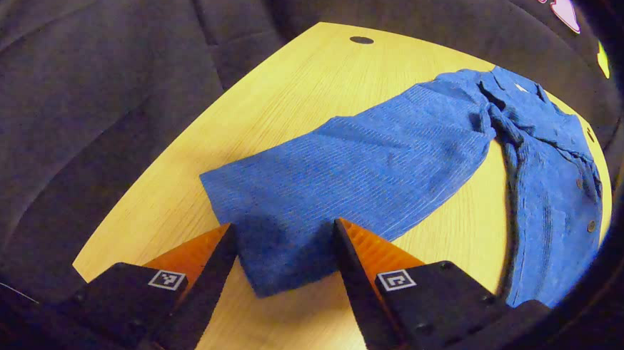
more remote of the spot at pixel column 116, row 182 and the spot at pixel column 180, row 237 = The spot at pixel column 116, row 182.
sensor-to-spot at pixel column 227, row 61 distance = 59.6 centimetres.
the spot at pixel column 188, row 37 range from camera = 43.6 centimetres.
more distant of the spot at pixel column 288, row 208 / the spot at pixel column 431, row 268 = The spot at pixel column 288, row 208.
